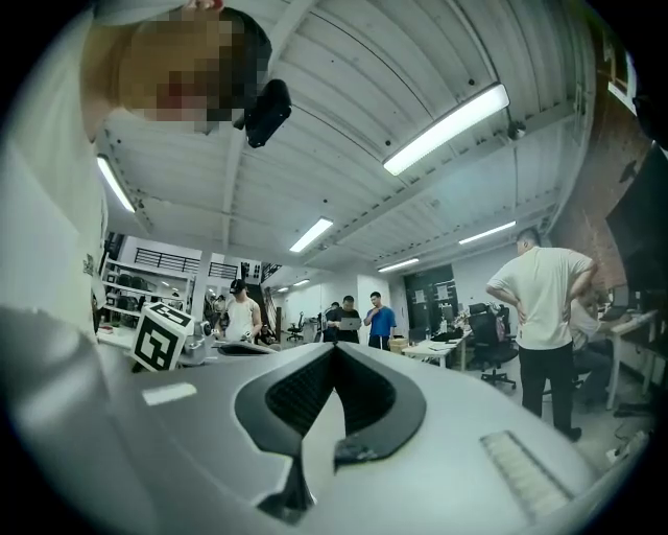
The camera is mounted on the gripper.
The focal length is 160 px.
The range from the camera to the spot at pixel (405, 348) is 1.927 meters.
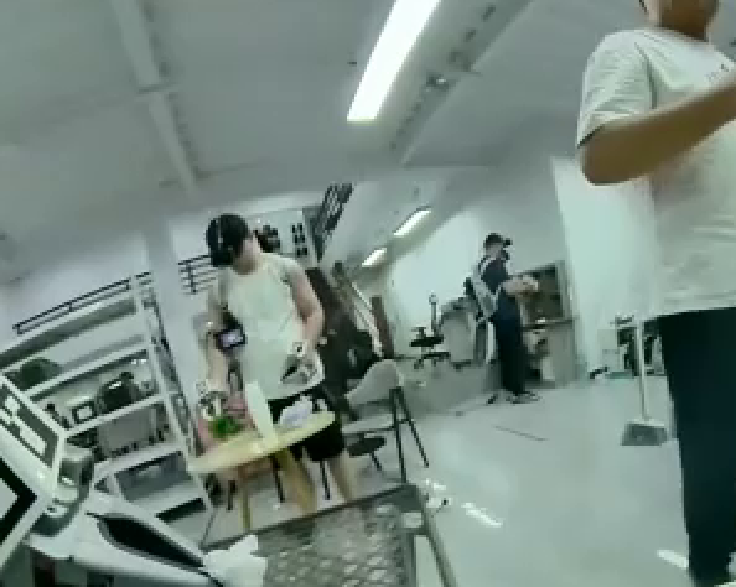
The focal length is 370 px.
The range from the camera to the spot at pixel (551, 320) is 3.568 meters.
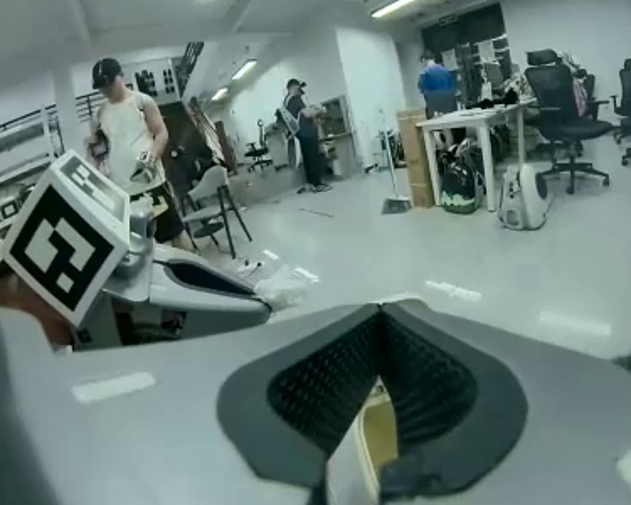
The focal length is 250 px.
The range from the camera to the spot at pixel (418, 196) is 2.045 meters.
